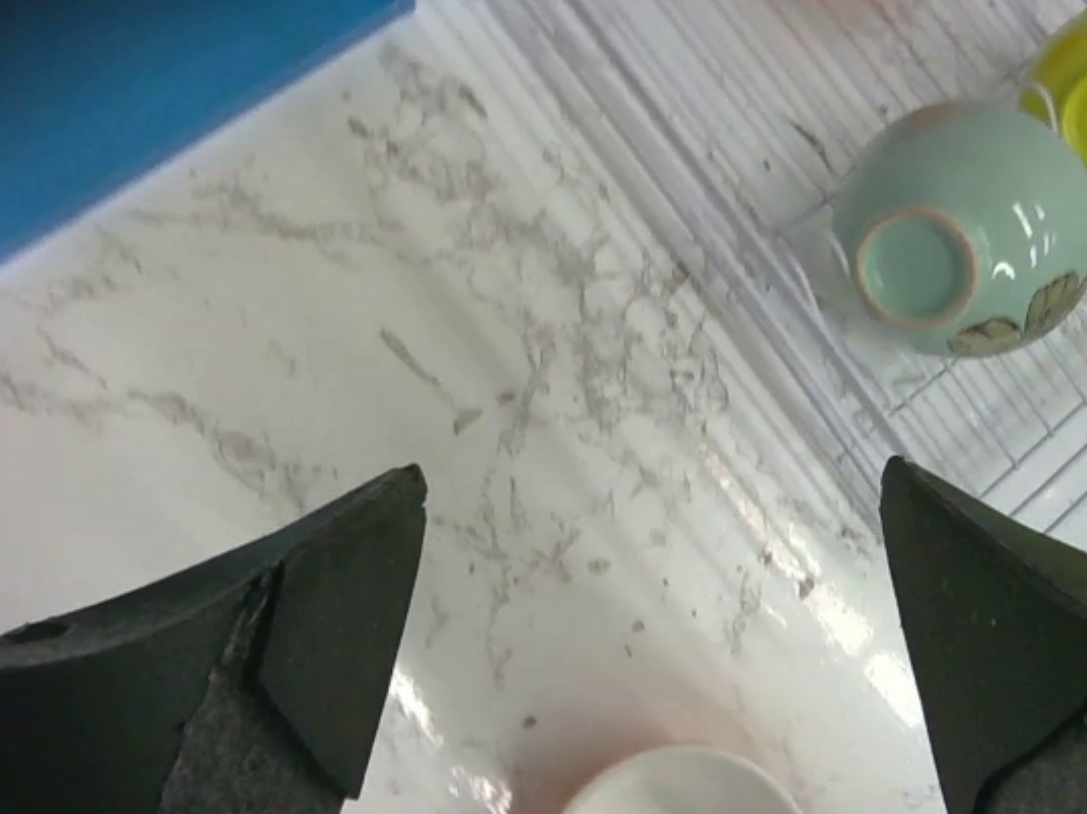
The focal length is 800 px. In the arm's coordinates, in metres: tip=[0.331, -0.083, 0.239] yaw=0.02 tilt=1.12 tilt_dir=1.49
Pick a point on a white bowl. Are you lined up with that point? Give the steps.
White bowl: pixel (673, 804)
Spot straight below the gripper: (560, 533)
Offset right in the picture ≈ 0.053 m
Offset up in the picture ≈ -0.120 m
Picture right, in the arm's axes = (cos(yaw), sin(yaw)) = (cos(0.02), sin(0.02)) = (1.000, 0.020)
Picture up, in the arm's axes = (-sin(yaw), cos(yaw)) = (-0.020, 1.000)
Move = offset right × picture right + offset up × picture up = 0.053 × (1.000, 0.020) + (-0.120) × (-0.020, 1.000) = (0.055, -0.119) m
Goal = tip + move = (0.331, -0.083) + (0.055, -0.119) = (0.386, -0.202) m
Length of the move = √(0.055² + (-0.119)²) = 0.131 m
Lined up (within 0.02 m)? 0.131 ≥ 0.02, so no
